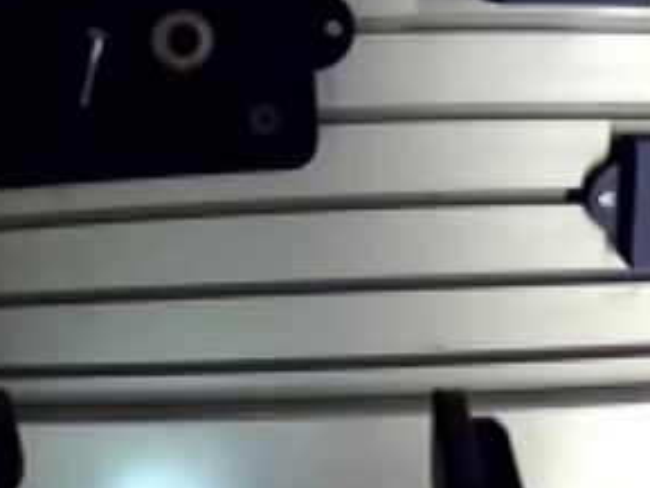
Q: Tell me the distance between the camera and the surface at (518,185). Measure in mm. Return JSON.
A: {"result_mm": 485}
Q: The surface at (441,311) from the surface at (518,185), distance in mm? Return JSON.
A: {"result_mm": 88}
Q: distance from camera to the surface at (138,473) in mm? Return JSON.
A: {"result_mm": 538}
